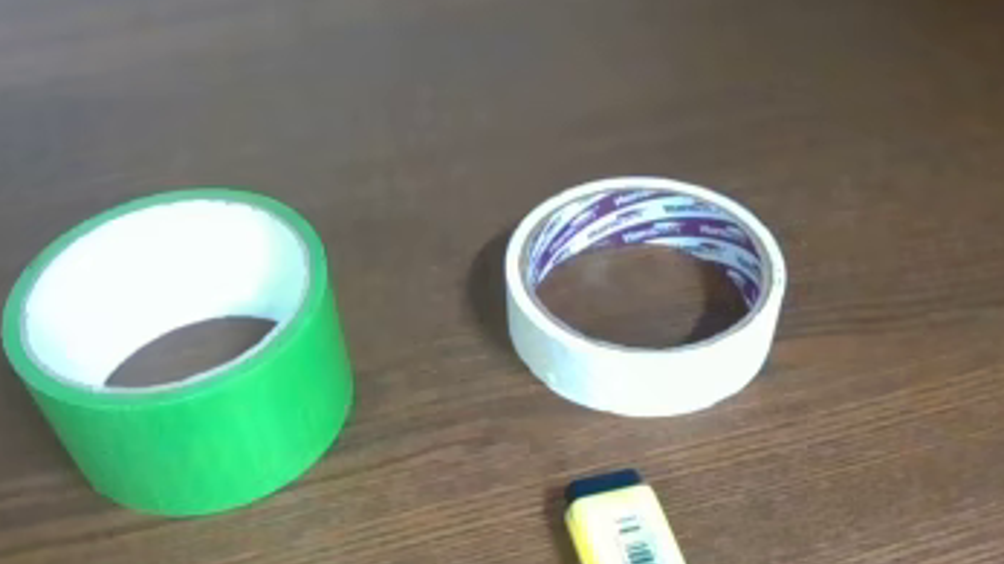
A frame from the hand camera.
Input: After the white tape roll @ column 617, row 212 and the green tape roll @ column 192, row 255 trade places, the green tape roll @ column 192, row 255 ends up on which side of where it started in the image, left or right?
Output: right
Input: If only the left half of the picture were kept, would the green tape roll @ column 192, row 255 be cropped out?
Output: no
